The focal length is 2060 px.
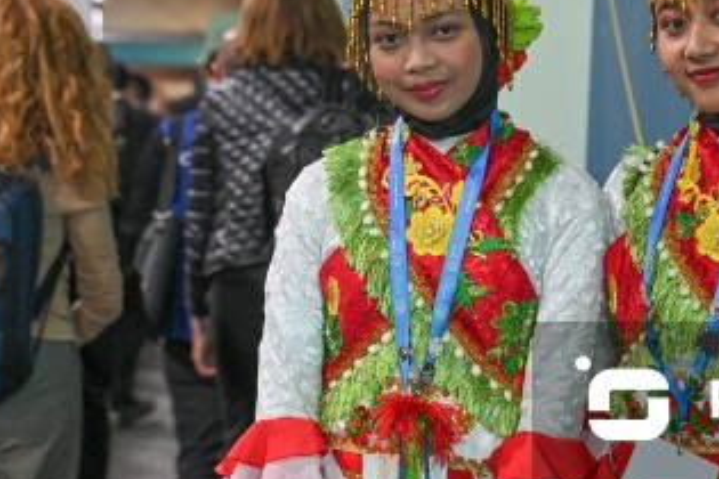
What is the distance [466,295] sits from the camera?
246 cm

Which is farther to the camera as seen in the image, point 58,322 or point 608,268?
point 58,322

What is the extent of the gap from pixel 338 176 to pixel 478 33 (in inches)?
9.8

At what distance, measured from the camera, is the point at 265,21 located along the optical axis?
447 cm

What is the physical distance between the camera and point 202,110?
4.52 meters

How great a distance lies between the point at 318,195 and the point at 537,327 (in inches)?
12.9

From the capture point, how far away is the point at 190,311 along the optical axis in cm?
482

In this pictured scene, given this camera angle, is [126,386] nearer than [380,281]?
No

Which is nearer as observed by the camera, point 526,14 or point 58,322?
point 526,14

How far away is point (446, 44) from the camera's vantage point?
2.53 metres

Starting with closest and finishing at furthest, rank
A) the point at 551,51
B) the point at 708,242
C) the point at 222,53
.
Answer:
the point at 708,242
the point at 551,51
the point at 222,53

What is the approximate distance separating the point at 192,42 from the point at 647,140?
18.2m

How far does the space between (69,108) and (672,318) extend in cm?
175

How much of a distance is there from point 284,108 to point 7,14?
0.72 meters

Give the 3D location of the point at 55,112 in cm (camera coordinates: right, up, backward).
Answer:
(-56, 24, -387)

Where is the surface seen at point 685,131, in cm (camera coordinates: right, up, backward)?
(41, 14, -255)

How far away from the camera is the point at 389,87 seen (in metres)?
2.56

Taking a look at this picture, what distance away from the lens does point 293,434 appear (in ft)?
8.03

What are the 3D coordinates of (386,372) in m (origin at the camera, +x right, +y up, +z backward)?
(0.03, -0.16, -2.46)

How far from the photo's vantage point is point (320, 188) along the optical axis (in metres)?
2.56

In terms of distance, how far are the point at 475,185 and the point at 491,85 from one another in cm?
16

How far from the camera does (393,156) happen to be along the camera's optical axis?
2.56 m

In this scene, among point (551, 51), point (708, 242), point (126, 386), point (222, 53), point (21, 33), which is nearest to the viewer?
point (708, 242)
